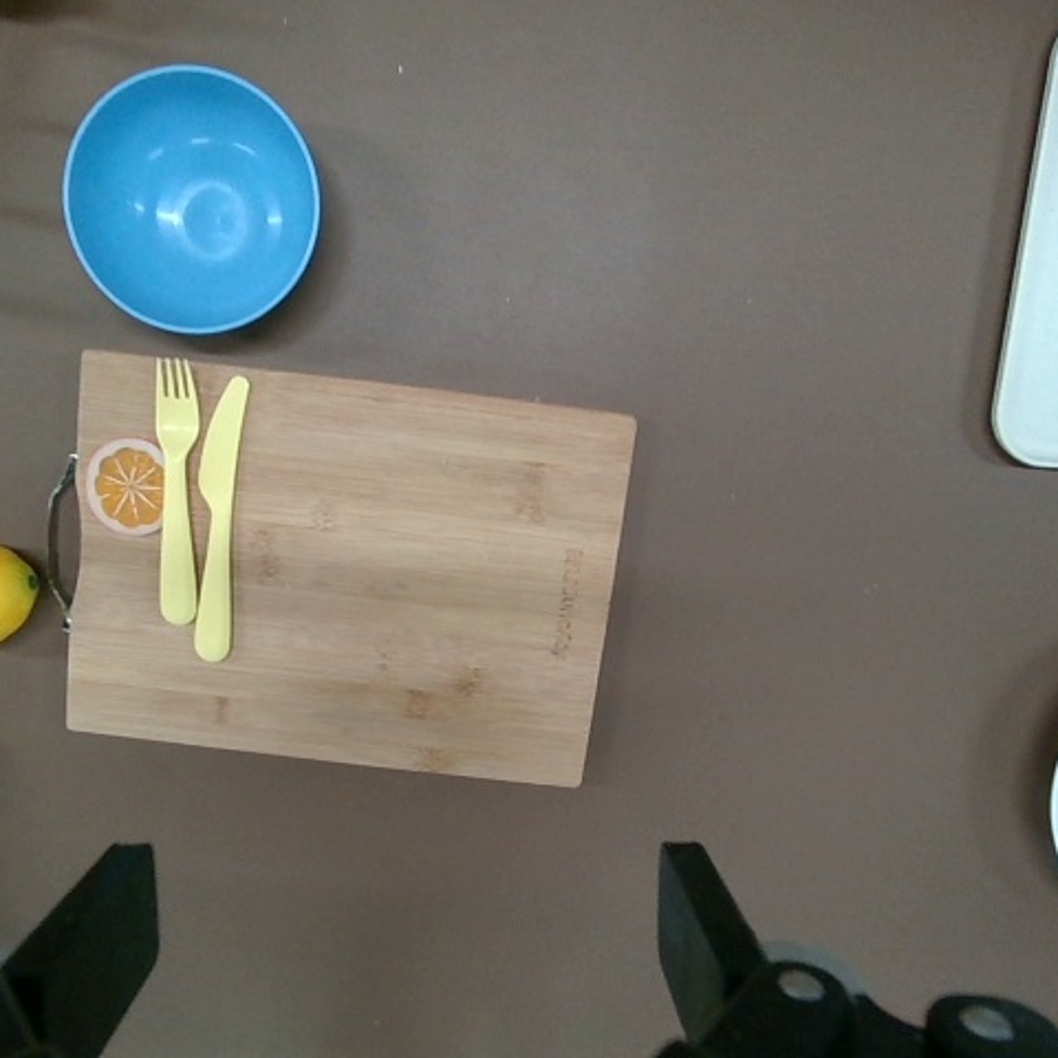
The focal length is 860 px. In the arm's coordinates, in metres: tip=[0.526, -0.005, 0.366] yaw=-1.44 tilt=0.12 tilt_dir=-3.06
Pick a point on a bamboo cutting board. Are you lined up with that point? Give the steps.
Bamboo cutting board: pixel (424, 545)
Where the gripper would land: (449, 521)
Offset right in the image ≈ -0.015 m
Offset up in the image ≈ -0.014 m
Image right, in the arm's axes = (cos(yaw), sin(yaw)) = (cos(-1.44), sin(-1.44)) = (0.130, -0.991)
Image up, in the arm's axes = (-sin(yaw), cos(yaw)) = (0.991, 0.130)
Move = offset right * image right + offset up * image up = -0.015 * (0.130, -0.991) + (-0.014) * (0.991, 0.130) = (-0.016, 0.013) m
Goal = tip + move = (0.526, -0.005) + (-0.016, 0.013) = (0.510, 0.008) m
Length of the move = sqrt((-0.016)^2 + 0.013^2) = 0.021 m
Lined up (within 0.02 m)? 0.021 >= 0.02, so no
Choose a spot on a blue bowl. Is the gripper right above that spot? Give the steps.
Blue bowl: pixel (188, 170)
Where the gripper would land: (449, 521)
Offset right in the image ≈ -0.144 m
Offset up in the image ≈ 0.203 m
Image right, in the arm's axes = (cos(yaw), sin(yaw)) = (cos(-1.44), sin(-1.44)) = (0.130, -0.991)
Image up, in the arm's axes = (-sin(yaw), cos(yaw)) = (0.991, 0.130)
Move = offset right * image right + offset up * image up = -0.144 * (0.130, -0.991) + 0.203 * (0.991, 0.130) = (0.182, 0.169) m
Goal = tip + move = (0.526, -0.005) + (0.182, 0.169) = (0.708, 0.164) m
Length of the move = sqrt(0.182^2 + 0.169^2) = 0.248 m
Lined up (within 0.02 m)? 0.248 >= 0.02, so no
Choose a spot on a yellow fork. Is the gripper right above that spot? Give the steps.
Yellow fork: pixel (179, 419)
Where the gripper would land: (449, 521)
Offset right in the image ≈ -0.156 m
Offset up in the image ≈ 0.064 m
Image right, in the arm's axes = (cos(yaw), sin(yaw)) = (cos(-1.44), sin(-1.44)) = (0.130, -0.991)
Image up, in the arm's axes = (-sin(yaw), cos(yaw)) = (0.991, 0.130)
Move = offset right * image right + offset up * image up = -0.156 * (0.130, -0.991) + 0.064 * (0.991, 0.130) = (0.043, 0.163) m
Goal = tip + move = (0.526, -0.005) + (0.043, 0.163) = (0.569, 0.158) m
Length of the move = sqrt(0.043^2 + 0.163^2) = 0.169 m
Lined up (within 0.02 m)? 0.169 >= 0.02, so no
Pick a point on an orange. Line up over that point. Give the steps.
Orange: pixel (126, 468)
Where the gripper would land: (449, 521)
Offset right in the image ≈ -0.190 m
Offset up in the image ≈ 0.036 m
Image right, in the arm's axes = (cos(yaw), sin(yaw)) = (cos(-1.44), sin(-1.44)) = (0.130, -0.991)
Image up, in the arm's axes = (-sin(yaw), cos(yaw)) = (0.991, 0.130)
Move = offset right * image right + offset up * image up = -0.190 * (0.130, -0.991) + 0.036 * (0.991, 0.130) = (0.011, 0.193) m
Goal = tip + move = (0.526, -0.005) + (0.011, 0.193) = (0.537, 0.188) m
Length of the move = sqrt(0.011^2 + 0.193^2) = 0.193 m
Lined up before moving (within 0.02 m)? 0.193 >= 0.02, so no
